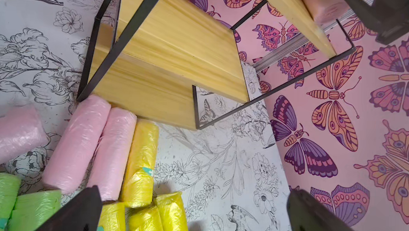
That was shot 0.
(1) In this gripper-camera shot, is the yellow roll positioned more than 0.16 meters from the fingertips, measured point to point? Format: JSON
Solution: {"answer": true}
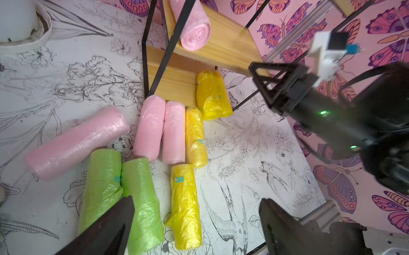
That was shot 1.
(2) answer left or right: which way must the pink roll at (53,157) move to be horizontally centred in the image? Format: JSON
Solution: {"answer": "right"}
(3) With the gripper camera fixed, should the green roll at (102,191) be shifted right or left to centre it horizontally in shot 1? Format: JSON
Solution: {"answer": "right"}
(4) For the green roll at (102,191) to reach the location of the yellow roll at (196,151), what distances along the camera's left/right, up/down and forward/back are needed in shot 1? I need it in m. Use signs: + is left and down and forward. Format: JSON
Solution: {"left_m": -0.138, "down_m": -0.037, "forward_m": 0.119}
